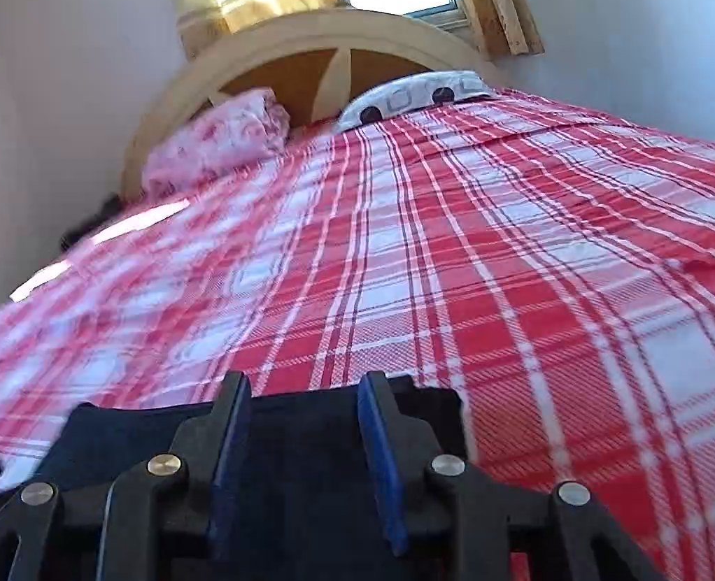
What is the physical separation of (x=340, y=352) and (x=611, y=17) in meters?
1.954

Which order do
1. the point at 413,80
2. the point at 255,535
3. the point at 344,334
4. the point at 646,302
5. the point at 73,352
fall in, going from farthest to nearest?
the point at 413,80
the point at 73,352
the point at 344,334
the point at 646,302
the point at 255,535

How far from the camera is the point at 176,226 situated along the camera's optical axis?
806 mm

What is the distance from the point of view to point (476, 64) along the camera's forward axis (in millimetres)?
1616

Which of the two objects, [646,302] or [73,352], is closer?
[646,302]

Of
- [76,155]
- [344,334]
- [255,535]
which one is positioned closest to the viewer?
[255,535]

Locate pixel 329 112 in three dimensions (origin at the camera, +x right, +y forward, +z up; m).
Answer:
(-0.102, 1.683, 0.739)

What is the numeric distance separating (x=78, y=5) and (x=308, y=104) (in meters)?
1.268

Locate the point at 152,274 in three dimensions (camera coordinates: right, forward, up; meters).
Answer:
(-0.292, 0.569, 0.021)

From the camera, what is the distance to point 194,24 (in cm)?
156.2

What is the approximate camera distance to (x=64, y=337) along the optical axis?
1.501ft

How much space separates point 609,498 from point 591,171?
44.9 centimetres

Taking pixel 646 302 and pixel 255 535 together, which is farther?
pixel 646 302

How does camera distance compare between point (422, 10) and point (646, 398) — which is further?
point (422, 10)

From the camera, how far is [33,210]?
1688 millimetres

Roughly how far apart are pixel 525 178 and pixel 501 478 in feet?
1.482

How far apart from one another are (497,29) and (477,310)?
5.797 feet

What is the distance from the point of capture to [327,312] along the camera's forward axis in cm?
34.0

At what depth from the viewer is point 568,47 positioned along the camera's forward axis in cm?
156.0

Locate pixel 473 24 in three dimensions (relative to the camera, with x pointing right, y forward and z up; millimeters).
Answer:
(532, 1534, 1108)

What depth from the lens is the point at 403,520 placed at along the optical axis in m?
0.067

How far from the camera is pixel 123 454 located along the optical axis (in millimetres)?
184

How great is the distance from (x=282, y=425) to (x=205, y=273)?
38.0 centimetres
